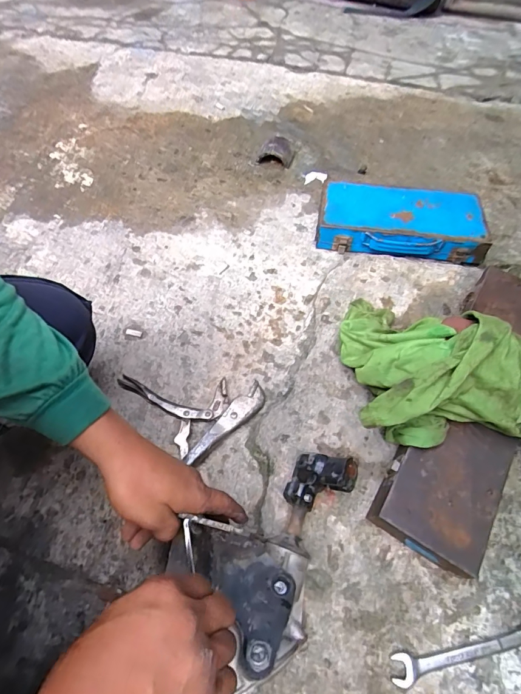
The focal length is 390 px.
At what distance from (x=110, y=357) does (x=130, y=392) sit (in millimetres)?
82

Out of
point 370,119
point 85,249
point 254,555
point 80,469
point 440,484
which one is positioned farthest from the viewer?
point 370,119

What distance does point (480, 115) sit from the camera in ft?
3.57

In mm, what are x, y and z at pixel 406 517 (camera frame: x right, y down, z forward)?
(155, 181, 409)

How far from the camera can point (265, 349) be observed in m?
0.63

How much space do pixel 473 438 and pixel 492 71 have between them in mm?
1327

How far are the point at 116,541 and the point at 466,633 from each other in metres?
0.41

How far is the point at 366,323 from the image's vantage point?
0.56m

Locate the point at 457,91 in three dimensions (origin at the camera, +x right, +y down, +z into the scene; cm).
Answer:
(58.9, -76.3, 115.2)

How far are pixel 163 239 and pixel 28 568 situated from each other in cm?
57.3

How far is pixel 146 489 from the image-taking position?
334mm

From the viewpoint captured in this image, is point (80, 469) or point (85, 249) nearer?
point (80, 469)

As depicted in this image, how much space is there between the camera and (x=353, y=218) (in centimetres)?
71.3

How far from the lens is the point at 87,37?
1286 mm

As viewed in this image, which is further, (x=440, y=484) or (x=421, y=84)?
(x=421, y=84)

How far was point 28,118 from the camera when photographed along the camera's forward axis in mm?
1017

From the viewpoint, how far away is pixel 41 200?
835mm

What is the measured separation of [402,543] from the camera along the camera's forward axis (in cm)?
44.5

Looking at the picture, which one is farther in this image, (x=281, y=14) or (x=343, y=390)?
(x=281, y=14)

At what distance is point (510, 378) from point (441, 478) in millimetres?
133

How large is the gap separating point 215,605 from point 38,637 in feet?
0.98

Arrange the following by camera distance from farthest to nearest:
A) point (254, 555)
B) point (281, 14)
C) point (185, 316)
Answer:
point (281, 14), point (185, 316), point (254, 555)

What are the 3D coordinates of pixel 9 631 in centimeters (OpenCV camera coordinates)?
(-28.1, 32.0, 43.2)
